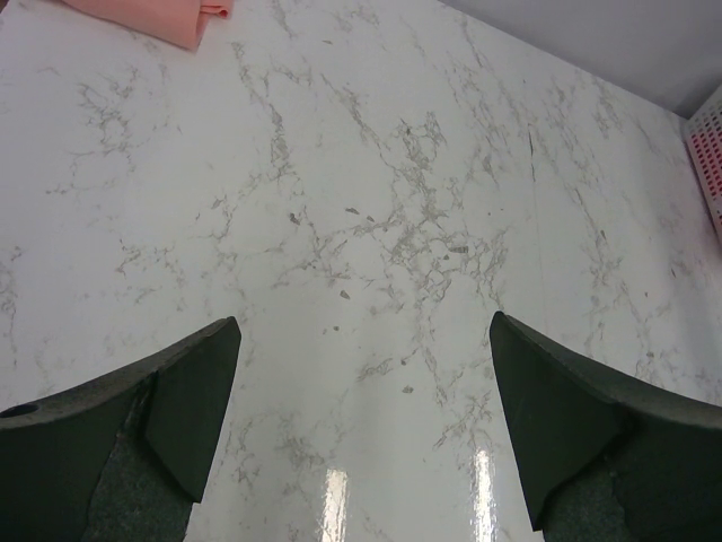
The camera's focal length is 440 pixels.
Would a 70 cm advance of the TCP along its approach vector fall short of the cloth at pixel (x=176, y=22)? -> no
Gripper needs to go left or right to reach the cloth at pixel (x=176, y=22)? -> left
